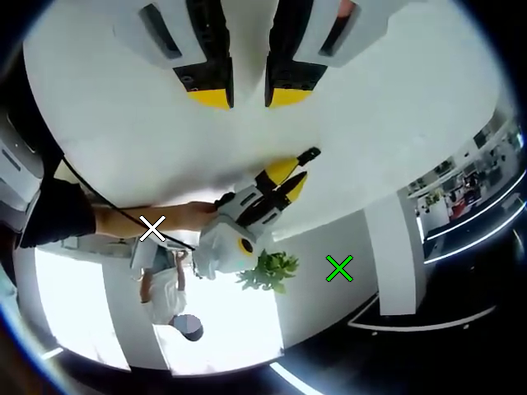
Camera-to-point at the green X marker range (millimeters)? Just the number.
2451
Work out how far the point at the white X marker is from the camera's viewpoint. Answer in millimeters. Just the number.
279
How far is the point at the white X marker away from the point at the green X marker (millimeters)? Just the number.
2983
